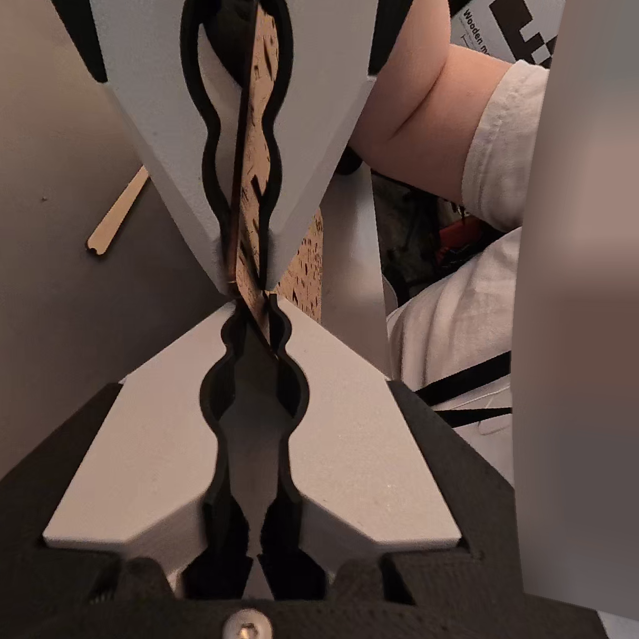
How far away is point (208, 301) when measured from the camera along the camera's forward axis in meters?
0.23

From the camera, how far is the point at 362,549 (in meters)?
0.06

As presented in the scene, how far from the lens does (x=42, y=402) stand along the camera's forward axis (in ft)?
0.49

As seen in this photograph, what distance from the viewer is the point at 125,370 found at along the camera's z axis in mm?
180

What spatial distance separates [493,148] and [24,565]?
0.37 metres

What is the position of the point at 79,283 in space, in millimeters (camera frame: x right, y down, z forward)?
(-106, -16, 174)

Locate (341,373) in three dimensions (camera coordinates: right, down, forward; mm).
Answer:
(4, 13, 99)

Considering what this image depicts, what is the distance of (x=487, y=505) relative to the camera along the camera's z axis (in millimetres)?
72

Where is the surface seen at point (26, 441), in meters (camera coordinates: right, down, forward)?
(-0.109, 0.045, 0.141)

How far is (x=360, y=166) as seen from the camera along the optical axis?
1.433 ft

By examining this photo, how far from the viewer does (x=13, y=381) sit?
0.470 ft

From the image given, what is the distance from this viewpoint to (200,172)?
10.9cm

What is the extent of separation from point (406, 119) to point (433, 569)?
357 mm

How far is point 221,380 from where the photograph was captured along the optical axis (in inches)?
3.86
